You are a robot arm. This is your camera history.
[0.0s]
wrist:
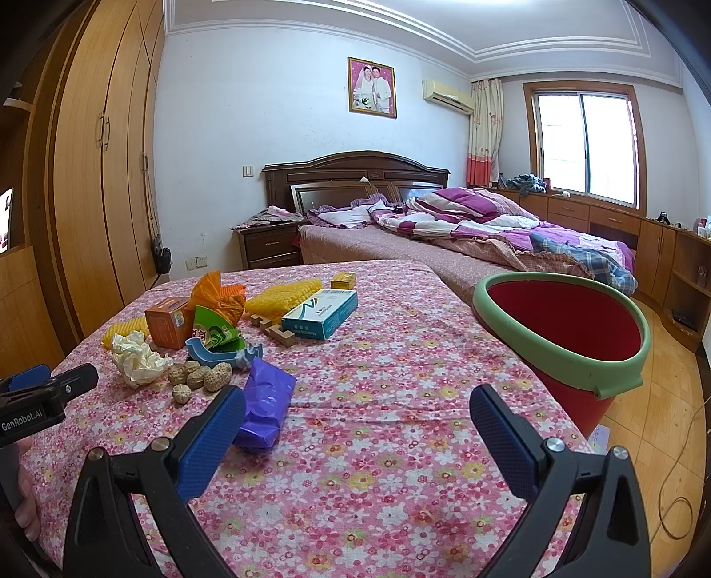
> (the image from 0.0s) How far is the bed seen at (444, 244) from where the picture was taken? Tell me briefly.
112.2 centimeters, roughly.
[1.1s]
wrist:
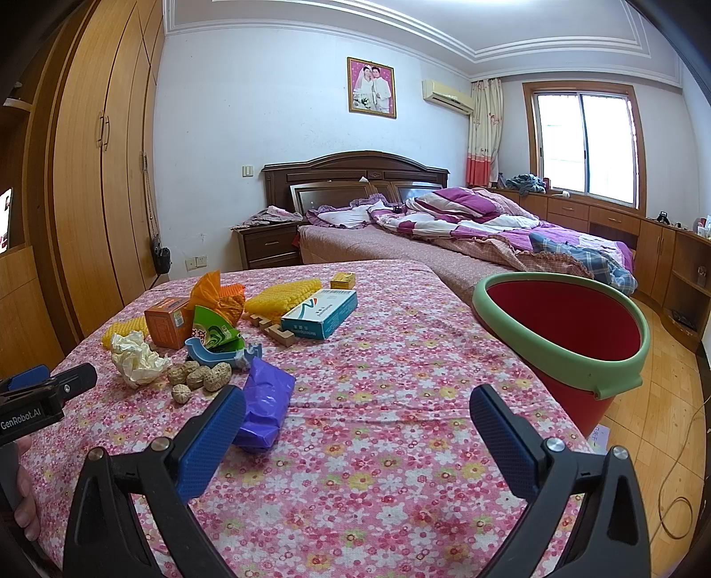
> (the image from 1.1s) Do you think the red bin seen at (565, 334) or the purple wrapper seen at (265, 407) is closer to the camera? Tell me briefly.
Should be the purple wrapper.
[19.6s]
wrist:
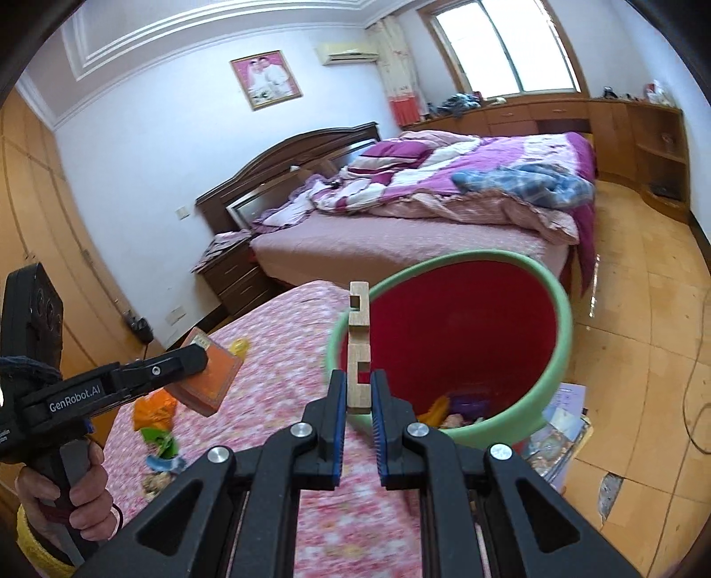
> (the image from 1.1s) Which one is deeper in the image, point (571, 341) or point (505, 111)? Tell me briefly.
Probably point (505, 111).
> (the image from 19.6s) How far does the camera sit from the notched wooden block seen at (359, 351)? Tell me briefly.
12.6 centimeters from the camera.
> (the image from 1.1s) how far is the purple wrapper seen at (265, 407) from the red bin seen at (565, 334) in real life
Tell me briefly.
Around 43.5 centimeters.
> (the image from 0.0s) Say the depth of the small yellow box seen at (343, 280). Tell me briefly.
Somewhere near 37.6 centimeters.
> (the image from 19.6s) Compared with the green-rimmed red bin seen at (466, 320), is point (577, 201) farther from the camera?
yep
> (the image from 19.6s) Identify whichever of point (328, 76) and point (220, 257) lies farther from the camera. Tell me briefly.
Looks like point (328, 76).
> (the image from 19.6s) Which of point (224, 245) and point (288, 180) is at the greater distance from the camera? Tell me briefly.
Point (288, 180), I'd say.
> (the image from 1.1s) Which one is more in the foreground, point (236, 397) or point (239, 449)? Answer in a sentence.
Pretty sure it's point (236, 397).
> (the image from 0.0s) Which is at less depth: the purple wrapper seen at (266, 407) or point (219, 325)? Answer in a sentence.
The purple wrapper seen at (266, 407) is closer to the camera.
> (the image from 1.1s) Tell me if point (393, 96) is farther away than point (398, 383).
yep
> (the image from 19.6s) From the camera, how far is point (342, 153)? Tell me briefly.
About 246.0 centimeters from the camera.
